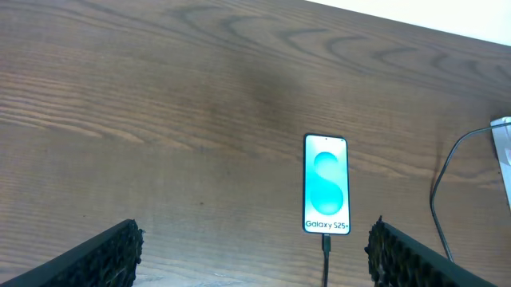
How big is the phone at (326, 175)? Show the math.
Actual size ≈ 15.6 cm
Edges: (326, 135), (326, 233)
Size in pixels = 233 - 135 = 98 px
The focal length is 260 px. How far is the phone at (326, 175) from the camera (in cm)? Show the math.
Distance = focal length * actual size / size in pixels = 260 * 15.6 / 98 = 41.4 cm
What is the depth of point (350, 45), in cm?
51.9
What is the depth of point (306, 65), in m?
0.485
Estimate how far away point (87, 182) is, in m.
0.361
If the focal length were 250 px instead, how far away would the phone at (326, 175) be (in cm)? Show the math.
Distance = focal length * actual size / size in pixels = 250 * 15.6 / 98 = 39.8 cm
